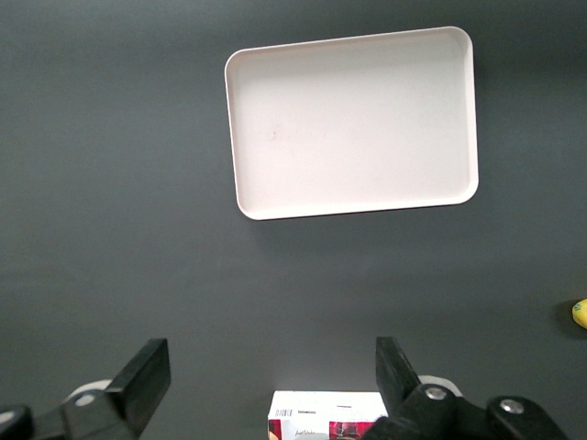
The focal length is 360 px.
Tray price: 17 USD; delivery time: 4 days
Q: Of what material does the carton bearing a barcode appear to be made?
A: Apparently cardboard
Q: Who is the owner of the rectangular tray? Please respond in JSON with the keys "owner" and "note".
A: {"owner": null, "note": "The owner cannot be determined from the photograph."}
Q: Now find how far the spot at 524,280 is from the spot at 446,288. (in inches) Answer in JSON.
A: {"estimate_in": 4.8}
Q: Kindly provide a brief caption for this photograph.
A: Empty pale tray on a dark surface
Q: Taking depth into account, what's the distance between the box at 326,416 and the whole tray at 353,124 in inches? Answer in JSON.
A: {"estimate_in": 18.1}
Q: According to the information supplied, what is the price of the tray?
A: 17 USD
